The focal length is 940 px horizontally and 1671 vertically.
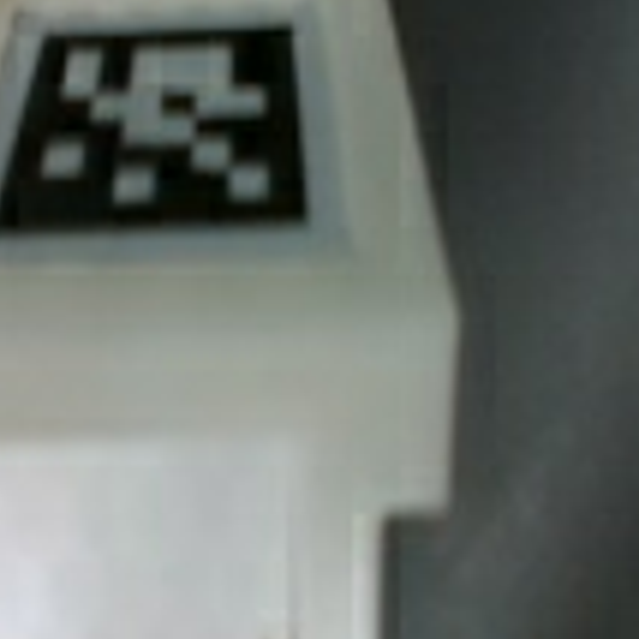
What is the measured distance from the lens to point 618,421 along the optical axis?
0.129 meters

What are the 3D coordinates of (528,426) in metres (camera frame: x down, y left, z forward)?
(0.008, -0.028, 0.130)

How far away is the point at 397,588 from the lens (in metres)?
0.137

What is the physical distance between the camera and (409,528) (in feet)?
0.440

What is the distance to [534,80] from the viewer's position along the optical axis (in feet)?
0.379

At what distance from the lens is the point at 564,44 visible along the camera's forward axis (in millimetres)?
114

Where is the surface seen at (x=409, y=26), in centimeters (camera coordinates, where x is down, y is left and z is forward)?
(-2.0, -1.1, 11.3)

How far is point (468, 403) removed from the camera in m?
0.128

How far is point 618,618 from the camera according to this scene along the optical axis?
0.455 ft

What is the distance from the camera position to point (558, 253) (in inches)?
4.81

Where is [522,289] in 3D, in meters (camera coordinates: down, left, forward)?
(-0.002, -0.026, 0.124)

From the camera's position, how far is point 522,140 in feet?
0.387
